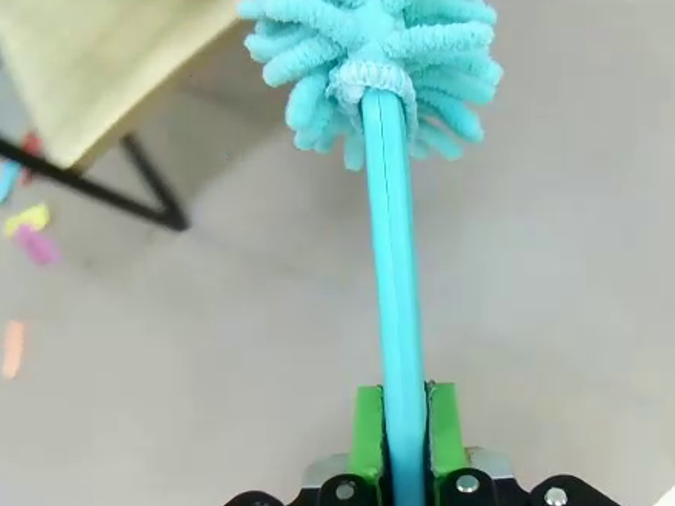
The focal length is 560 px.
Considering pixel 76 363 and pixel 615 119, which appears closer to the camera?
pixel 615 119

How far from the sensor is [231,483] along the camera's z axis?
394 mm

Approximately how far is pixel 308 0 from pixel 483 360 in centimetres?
30.7

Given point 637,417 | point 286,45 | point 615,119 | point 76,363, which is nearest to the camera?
point 286,45

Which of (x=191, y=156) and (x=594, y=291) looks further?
(x=191, y=156)

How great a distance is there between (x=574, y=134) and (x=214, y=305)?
11.80 inches

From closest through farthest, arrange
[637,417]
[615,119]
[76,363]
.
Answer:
[637,417]
[615,119]
[76,363]

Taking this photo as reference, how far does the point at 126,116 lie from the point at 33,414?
0.310 m

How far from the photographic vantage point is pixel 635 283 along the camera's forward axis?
1.195 ft

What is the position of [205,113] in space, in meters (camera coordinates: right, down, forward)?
(-0.109, -0.114, 0.438)

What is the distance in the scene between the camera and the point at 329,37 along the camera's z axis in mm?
125

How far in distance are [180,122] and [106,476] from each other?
0.299 meters

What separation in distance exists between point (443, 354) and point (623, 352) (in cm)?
13.2

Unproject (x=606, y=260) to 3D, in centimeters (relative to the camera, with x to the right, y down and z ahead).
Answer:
(19.3, 0.5, 37.0)

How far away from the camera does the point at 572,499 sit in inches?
3.62

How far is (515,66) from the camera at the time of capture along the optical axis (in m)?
0.400

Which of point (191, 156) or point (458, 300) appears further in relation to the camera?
point (191, 156)

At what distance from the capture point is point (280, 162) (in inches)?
16.56

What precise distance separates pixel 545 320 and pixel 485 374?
0.057 meters

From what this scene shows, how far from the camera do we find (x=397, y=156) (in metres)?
0.125

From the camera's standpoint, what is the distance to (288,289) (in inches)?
16.00

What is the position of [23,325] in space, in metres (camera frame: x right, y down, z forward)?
(-0.281, 0.063, 0.442)

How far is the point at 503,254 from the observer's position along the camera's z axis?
1.259ft
